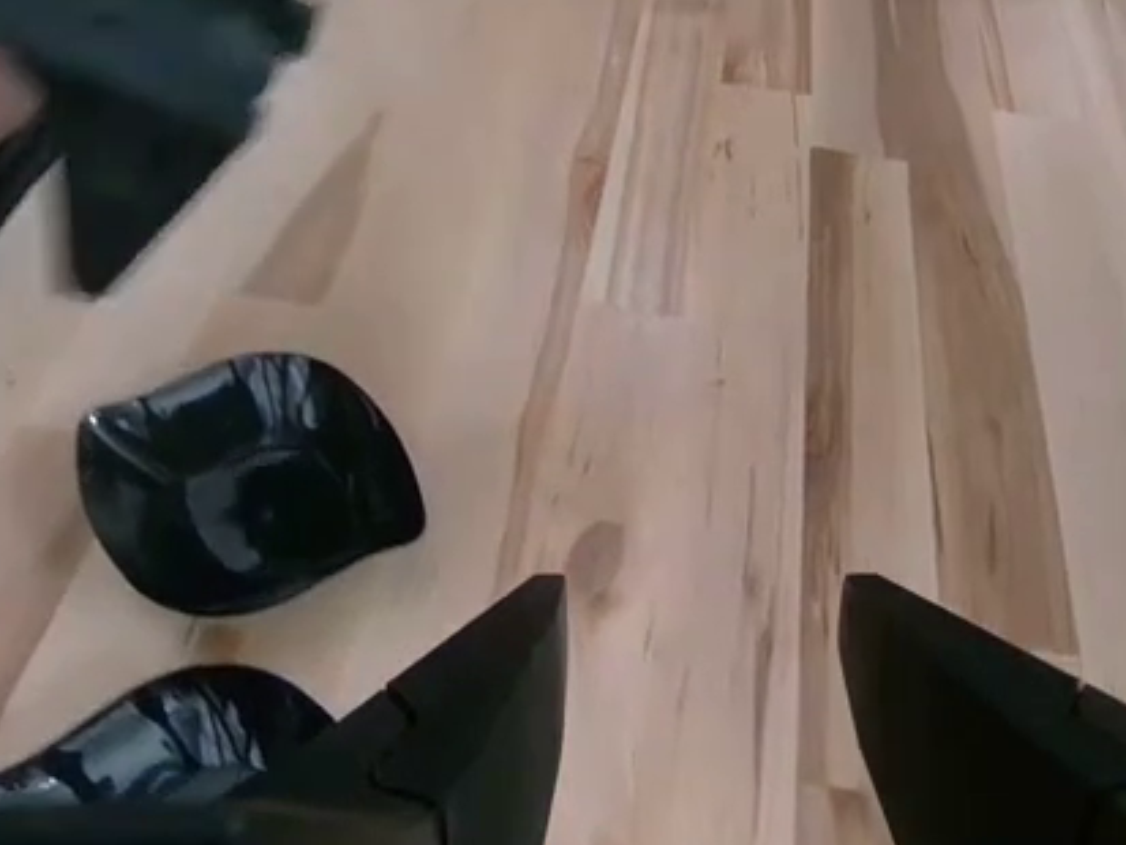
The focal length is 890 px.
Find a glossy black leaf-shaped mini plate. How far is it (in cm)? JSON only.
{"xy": [244, 467], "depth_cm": 28.1}
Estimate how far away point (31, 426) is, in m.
0.29
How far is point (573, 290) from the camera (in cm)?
34.4
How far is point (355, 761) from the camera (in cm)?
6.2
